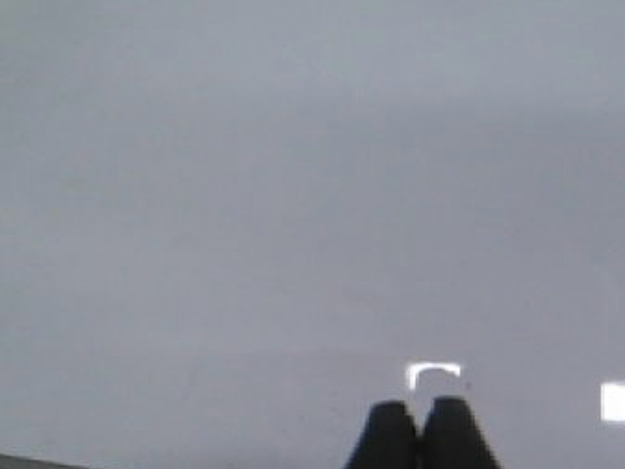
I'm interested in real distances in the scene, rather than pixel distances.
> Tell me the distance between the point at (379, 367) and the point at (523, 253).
About 3.3 cm
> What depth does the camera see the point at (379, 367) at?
About 16.1 cm
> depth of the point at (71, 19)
About 17.5 cm
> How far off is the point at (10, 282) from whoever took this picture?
About 17.6 cm
